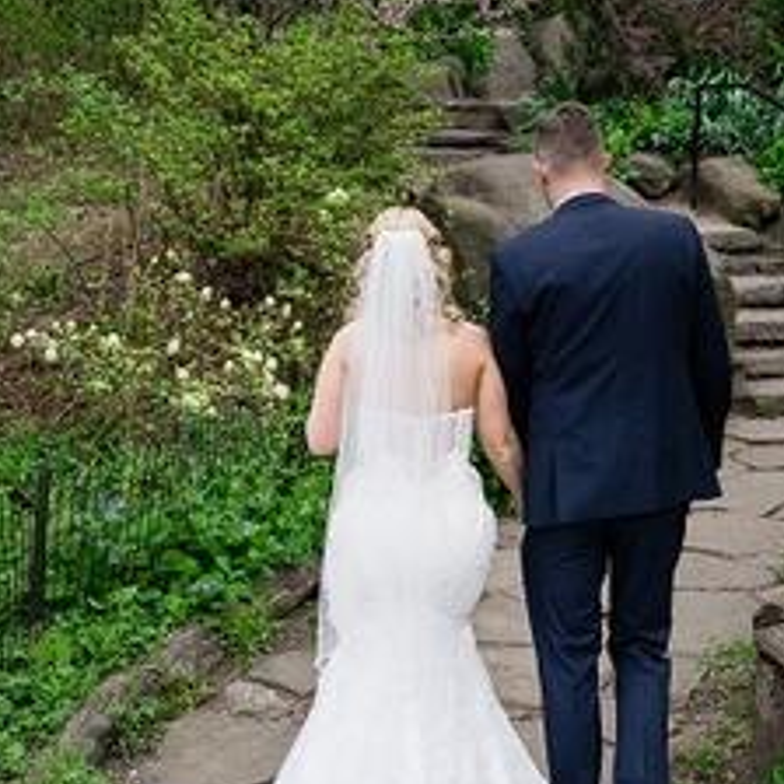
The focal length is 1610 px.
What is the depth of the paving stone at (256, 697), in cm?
536.7
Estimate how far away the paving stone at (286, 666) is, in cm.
563.3
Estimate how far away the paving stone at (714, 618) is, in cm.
618.0
